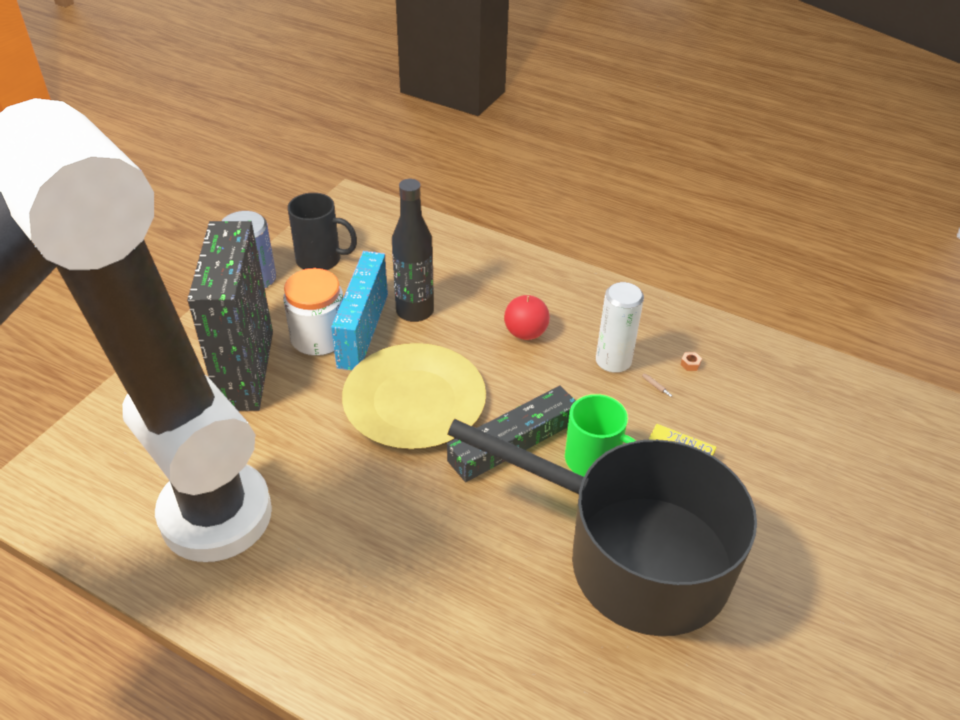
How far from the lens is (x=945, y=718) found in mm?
990

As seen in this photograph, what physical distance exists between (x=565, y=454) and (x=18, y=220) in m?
0.729

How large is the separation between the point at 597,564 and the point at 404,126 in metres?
2.252

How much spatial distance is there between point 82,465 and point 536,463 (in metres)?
0.605

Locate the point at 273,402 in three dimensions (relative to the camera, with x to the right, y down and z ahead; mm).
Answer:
(-291, 60, 1297)

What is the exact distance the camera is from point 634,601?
3.321 feet

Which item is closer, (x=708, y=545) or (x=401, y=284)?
(x=708, y=545)

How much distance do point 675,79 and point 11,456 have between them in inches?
96.13

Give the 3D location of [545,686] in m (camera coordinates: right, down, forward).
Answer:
(0.072, 0.357, 1.008)

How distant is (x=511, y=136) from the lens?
297.6 centimetres

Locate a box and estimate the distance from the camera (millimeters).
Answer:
(360, 311), 1310 millimeters

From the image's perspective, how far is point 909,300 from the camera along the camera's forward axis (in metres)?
2.435

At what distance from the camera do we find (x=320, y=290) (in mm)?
1310

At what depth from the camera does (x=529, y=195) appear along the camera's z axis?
274.4cm

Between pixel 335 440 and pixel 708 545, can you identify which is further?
pixel 335 440

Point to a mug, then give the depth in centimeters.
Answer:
[596,422], 123.7 centimeters

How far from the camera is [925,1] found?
337.6cm

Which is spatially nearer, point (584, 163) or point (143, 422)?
point (143, 422)

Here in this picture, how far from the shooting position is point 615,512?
3.834ft
